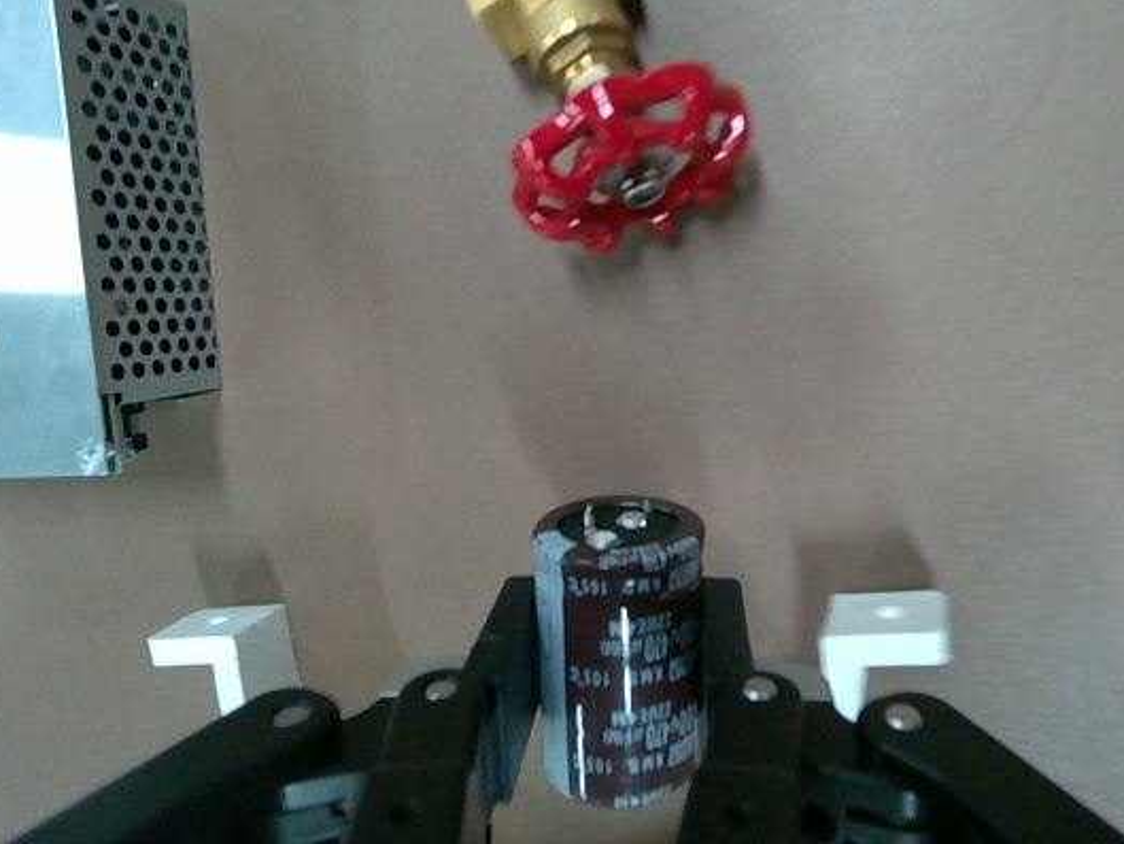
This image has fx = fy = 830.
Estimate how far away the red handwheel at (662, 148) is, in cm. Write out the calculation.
Actual size ~ 4.9 cm
Edges: (514, 186), (749, 127)
Apparent size = sqrt((749 - 514)**2 + (186 - 127)**2) = 242 px
Distance = focal length * actual size / apparent size = 830 * 4.9 / 242 = 16.8 cm
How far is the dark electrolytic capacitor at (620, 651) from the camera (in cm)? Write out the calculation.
Actual size ~ 2.6 cm
Edges: (542, 651), (697, 651)
Apparent size = 697 - 542 = 155 px
Distance = focal length * actual size / apparent size = 830 * 2.6 / 155 = 13.9 cm
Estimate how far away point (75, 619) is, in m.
0.247
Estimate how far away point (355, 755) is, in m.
0.109
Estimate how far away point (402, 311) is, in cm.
21.5
